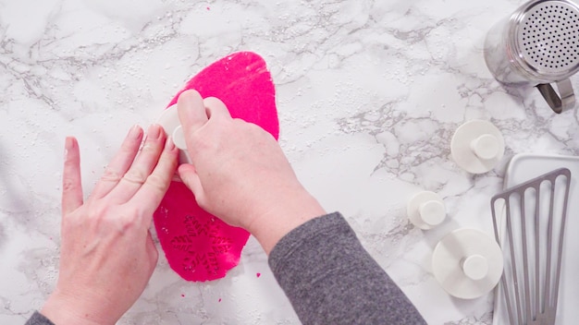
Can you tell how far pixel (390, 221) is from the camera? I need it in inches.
Pixel (390, 221) sits about 27.6 inches away.
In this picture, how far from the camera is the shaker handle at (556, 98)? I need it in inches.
The shaker handle at (556, 98) sits about 26.8 inches away.
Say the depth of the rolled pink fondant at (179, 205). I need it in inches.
It's 26.7 inches away.
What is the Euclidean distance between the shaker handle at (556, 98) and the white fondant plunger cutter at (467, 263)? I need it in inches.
Roughly 6.0 inches.
